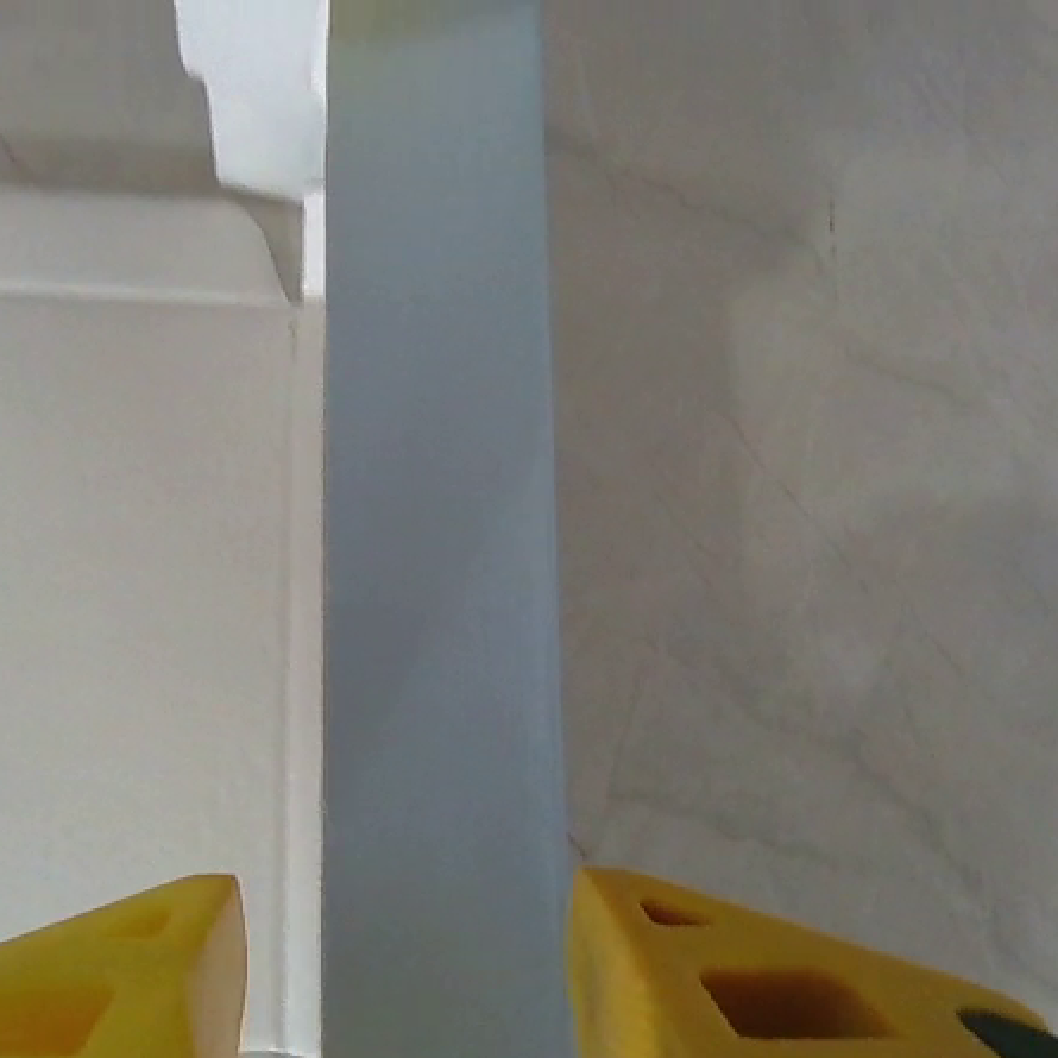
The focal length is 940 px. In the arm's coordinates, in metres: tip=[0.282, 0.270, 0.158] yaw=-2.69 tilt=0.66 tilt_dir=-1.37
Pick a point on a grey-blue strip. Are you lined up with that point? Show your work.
Grey-blue strip: pixel (445, 878)
Going straight down, the gripper lands at: (383, 904)
Gap right in the image ≈ 0.008 m
Gap up in the image ≈ 0.003 m
Image right, in the arm's axes = (cos(yaw), sin(yaw)) = (cos(-2.69), sin(-2.69)) = (-0.900, -0.436)
Image up, in the arm's axes = (-sin(yaw), cos(yaw)) = (0.436, -0.900)
Move = gap right × image right + gap up × image up = 0.008 × (-0.900, -0.436) + 0.003 × (0.436, -0.900) = (-0.006, -0.006) m
New position = tip + move = (0.282, 0.270) + (-0.006, -0.006) = (0.276, 0.264) m
Length of the move = √((-0.006)² + (-0.006)²) = 0.008 m
Lined up (within 0.02 m)? 0.008 < 0.02, so yes
